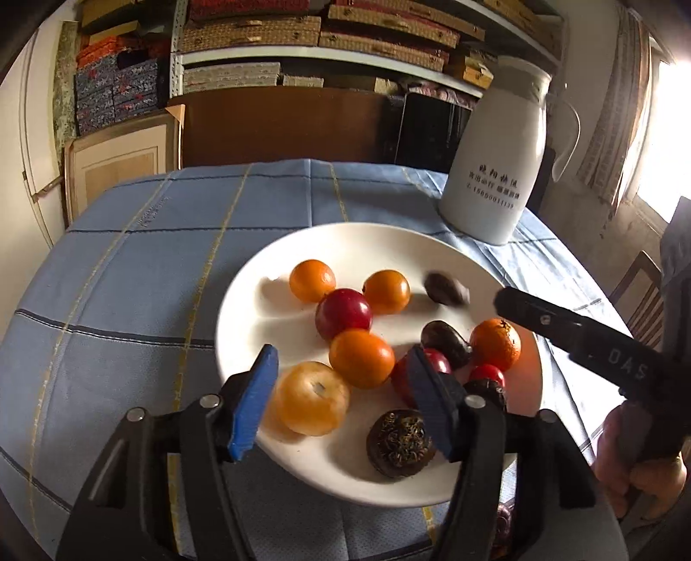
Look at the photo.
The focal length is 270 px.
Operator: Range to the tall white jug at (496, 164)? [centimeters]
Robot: 29.6 centimeters from the camera.
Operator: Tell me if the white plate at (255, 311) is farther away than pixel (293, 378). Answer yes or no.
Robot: Yes.
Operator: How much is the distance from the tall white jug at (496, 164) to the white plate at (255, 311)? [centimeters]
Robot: Estimated: 35.2 centimeters.
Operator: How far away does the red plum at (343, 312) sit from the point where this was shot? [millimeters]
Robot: About 176 millimeters from the camera.
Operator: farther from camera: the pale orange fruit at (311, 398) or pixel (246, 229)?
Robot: My answer is pixel (246, 229).
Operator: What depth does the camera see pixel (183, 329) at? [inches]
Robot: It's 7.5 inches away.
